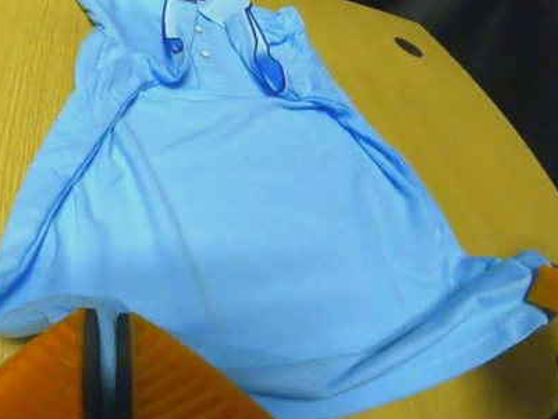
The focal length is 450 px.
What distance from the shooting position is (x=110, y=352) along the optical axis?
117 millimetres

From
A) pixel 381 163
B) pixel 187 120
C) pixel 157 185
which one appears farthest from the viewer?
pixel 381 163

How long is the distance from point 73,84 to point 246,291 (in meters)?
0.21

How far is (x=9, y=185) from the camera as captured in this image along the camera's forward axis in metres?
0.22

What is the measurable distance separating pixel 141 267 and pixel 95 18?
274mm

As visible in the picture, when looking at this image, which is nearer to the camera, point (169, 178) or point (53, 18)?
point (169, 178)

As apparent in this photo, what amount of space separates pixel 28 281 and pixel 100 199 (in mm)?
73

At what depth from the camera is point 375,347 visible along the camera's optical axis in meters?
0.27

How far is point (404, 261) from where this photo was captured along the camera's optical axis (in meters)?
0.33

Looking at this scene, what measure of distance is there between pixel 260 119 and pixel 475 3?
2.355 feet

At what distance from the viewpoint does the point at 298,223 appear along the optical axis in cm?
30.6

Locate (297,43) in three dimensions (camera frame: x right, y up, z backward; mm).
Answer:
(29, 198, -454)

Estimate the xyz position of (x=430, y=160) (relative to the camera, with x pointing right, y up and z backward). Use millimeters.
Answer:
(160, 49, -443)

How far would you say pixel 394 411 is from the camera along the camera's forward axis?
24.8cm

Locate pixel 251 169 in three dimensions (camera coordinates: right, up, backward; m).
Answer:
(-0.020, 0.032, -0.318)

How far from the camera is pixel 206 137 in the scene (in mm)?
317

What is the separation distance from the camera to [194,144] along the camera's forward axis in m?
0.31

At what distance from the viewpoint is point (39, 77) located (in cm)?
28.4

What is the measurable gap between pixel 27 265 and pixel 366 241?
0.23 metres

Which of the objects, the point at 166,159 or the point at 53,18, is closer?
the point at 166,159

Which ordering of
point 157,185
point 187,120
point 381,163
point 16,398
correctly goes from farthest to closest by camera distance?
point 381,163
point 187,120
point 157,185
point 16,398

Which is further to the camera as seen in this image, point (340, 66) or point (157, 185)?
point (340, 66)

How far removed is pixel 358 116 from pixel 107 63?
0.23 metres
